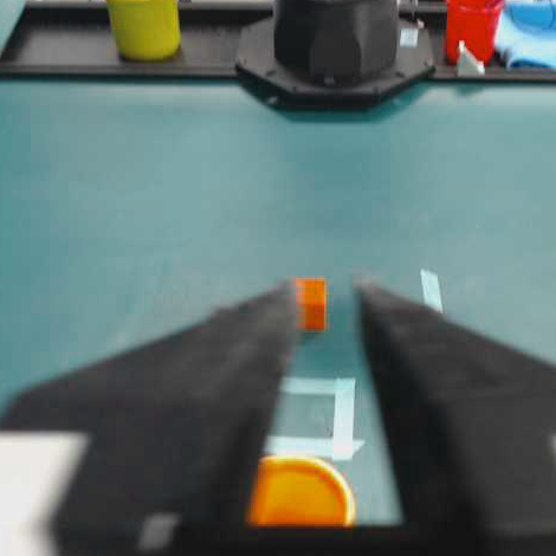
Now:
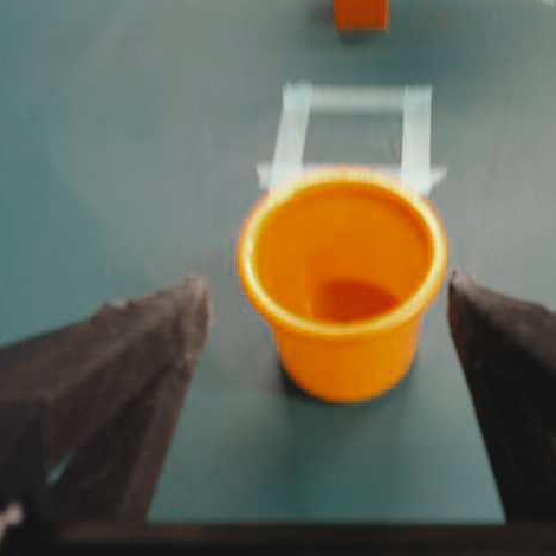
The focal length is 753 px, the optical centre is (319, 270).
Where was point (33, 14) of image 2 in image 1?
[70, 308]
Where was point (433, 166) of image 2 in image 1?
[355, 439]
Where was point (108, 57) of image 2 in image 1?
[125, 345]
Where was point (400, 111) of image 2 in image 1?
[333, 396]
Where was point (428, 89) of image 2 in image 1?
[352, 379]
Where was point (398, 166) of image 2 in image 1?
[330, 439]
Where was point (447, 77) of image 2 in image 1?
[367, 370]
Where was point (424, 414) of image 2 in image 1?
out of view
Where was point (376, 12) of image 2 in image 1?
[319, 321]
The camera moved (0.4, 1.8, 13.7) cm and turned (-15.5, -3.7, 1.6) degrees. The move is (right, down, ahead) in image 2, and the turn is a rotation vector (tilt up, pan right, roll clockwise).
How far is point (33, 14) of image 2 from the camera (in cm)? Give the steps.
In image 1: (70, 308)
Lens distortion: small
Corrected for the turn = (70, 308) rotated by (15.5, 3.7, -1.6) degrees = (117, 109)
Shift in y = 109 - 14 = 95 px
Pixels from centre = 109 - 270 = -161 px
Depth = (focal length * move down - pixels from centre * move ahead) / shift = (753 * 1.8 - (-161) * 13.7) / 95 = (1355.4 - (-2205.7)) / 95 = 3561.1 / 95 = 37.5 cm
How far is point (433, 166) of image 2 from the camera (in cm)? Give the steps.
In image 1: (355, 439)
Lens distortion: small
Corrected for the turn = (355, 439) rotated by (15.5, 3.7, -1.6) degrees = (405, 231)
Shift in y = 231 - 166 = 65 px
Pixels from centre = 231 - 270 = -39 px
Depth = (focal length * move down - pixels from centre * move ahead) / shift = (753 * 1.8 - (-39) * 13.7) / 65 = (1355.4 - (-534.3)) / 65 = 1889.7 / 65 = 29.1 cm
